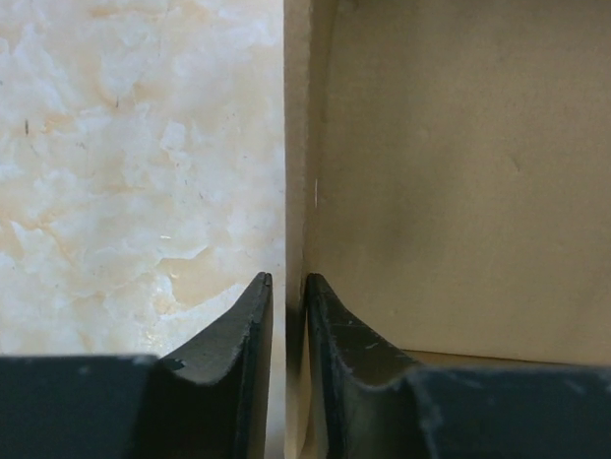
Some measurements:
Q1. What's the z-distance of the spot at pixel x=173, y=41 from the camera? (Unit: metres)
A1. Roughly 0.24 metres from the viewpoint.

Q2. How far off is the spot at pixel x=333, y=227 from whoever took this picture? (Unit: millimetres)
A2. 189 millimetres.

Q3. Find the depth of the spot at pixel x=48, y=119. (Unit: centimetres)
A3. That's 24 centimetres.

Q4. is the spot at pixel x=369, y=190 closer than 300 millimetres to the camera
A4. yes

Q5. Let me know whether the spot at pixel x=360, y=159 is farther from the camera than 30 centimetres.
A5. no

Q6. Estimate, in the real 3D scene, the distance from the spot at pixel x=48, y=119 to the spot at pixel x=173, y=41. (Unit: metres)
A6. Around 0.09 metres, point to point.

